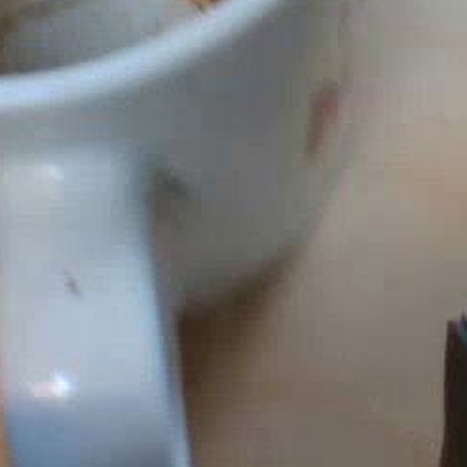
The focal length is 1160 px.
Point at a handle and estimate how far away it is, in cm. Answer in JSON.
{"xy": [82, 367], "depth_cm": 10.9}
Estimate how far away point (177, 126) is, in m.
0.12
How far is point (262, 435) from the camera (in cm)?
18.4
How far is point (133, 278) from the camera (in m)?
0.11
